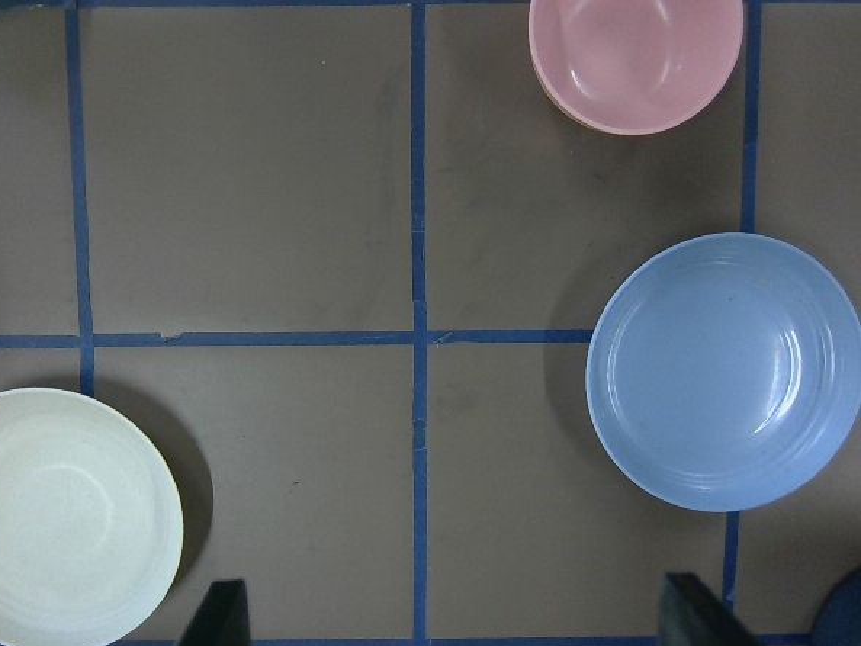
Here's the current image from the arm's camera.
Given the gripper's current pointing direction, how far ahead of the fingertips is the pink plate at [626, 66]? Use millimeters.
Answer: 338 millimetres
Can you confirm the blue plate at [723, 362] lies to the right of the end effector? (Y/N)
Answer: Y
Tell me whether the pink plate at [626, 66] is above or below the gripper axis in the wrist view, and how far. Use millimeters.
Answer: up 219 millimetres
which way in the cam pic up or down so the jaws face the blue plate at [723, 362]
Answer: up
